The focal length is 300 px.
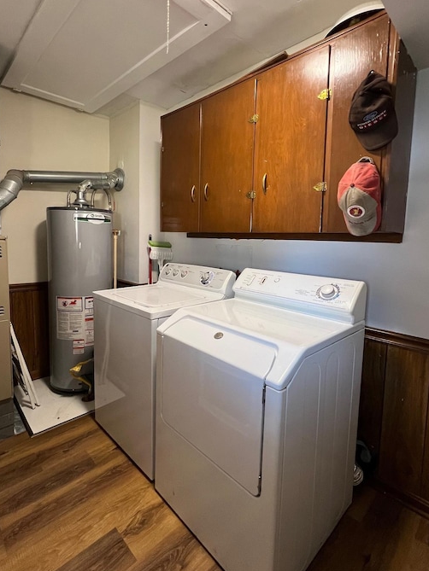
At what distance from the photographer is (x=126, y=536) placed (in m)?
1.40

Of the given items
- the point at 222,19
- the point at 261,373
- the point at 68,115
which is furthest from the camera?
the point at 68,115

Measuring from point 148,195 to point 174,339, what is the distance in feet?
5.59

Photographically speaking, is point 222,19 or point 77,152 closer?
point 222,19

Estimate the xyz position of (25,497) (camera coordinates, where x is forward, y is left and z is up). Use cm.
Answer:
(155, 97, -107)

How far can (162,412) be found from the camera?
149cm

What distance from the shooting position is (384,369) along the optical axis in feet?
5.26

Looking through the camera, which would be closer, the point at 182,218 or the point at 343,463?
the point at 343,463

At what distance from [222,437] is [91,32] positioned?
2205mm

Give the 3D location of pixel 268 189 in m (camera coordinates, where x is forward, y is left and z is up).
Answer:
(1.55, -0.28, 0.52)

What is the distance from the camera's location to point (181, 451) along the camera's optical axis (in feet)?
4.62

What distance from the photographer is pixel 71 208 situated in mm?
2252

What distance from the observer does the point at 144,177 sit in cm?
257

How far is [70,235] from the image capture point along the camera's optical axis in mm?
2278

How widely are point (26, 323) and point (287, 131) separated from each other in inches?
102

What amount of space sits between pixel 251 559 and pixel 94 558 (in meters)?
0.67

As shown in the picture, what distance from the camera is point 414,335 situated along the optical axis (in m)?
1.50

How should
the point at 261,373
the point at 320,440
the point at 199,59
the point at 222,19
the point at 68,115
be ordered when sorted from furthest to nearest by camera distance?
the point at 68,115, the point at 199,59, the point at 222,19, the point at 320,440, the point at 261,373

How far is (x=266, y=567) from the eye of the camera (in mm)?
1113

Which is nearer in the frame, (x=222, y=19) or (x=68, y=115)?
(x=222, y=19)

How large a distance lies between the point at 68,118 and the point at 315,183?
2.43 m

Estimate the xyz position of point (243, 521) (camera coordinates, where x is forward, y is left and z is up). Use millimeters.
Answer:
(1165, -98, -854)

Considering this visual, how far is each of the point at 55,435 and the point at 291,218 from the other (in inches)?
80.4
